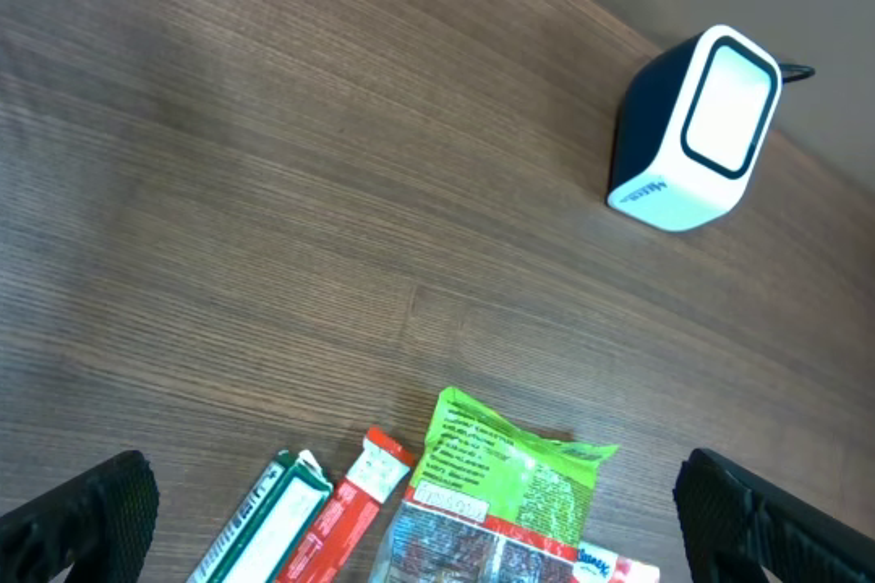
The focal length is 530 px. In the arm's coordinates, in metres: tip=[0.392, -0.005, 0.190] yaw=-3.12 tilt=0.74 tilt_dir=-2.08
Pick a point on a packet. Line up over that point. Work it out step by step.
Packet: pixel (488, 520)
Where the gripper would land: (254, 411)
Gap right in the picture: about 0.135 m
Gap up in the picture: about -0.065 m
Picture right, in the arm's axes = (cos(yaw), sin(yaw)) = (cos(-3.12), sin(-3.12)) = (-1.000, -0.022)
Picture up, in the arm's axes = (-sin(yaw), cos(yaw)) = (0.022, -1.000)
Move = gap right * picture right + gap up * picture up = 0.135 * (-1.000, -0.022) + (-0.065) * (0.022, -1.000) = (-0.136, 0.062) m
Target = tip + move = (0.392, -0.005) + (-0.136, 0.062) = (0.256, 0.057) m
Distance to move = sqrt((-0.136)^2 + 0.062^2) = 0.149 m
Lined up already (within 0.02 m)? 0.149 >= 0.02, so no
